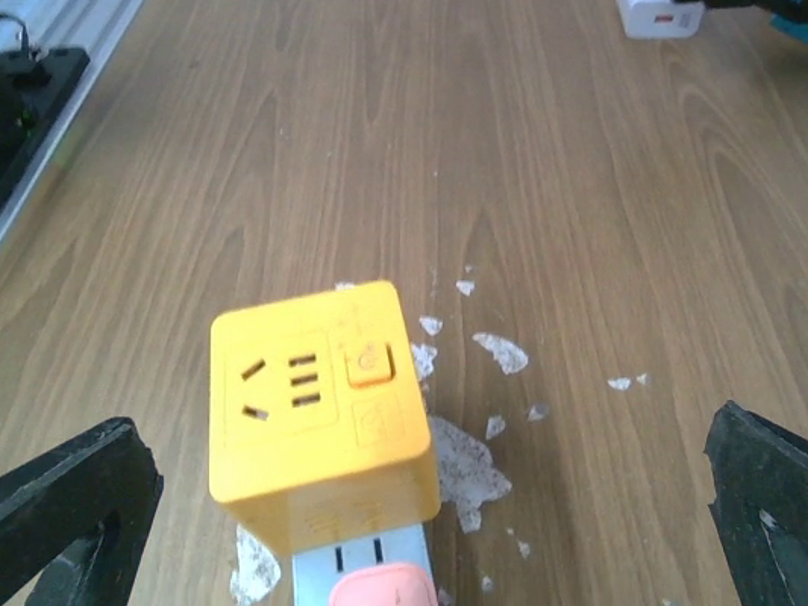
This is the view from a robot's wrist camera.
<question>Suppose the plug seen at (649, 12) and the yellow cube seen at (323, 459) trade spots. Would the plug then be the one farther right in the image?</question>
<answer>no</answer>
<question>Reading the image from its top edge downward, does the pink charger come before the plug?</question>
<answer>no</answer>
<question>If the camera rolled a full turn around its lens axis, which side of the image would the plug be on, right or left?</question>
<answer>right</answer>
<question>Which of the plug or the yellow cube seen at (323, 459) could the wrist camera touch with a longer straight move?</question>
<answer>the plug</answer>
<question>Stretching a string straight from the camera to each, which of the yellow cube seen at (323, 459) or the plug needs more string?</question>
<answer>the plug</answer>
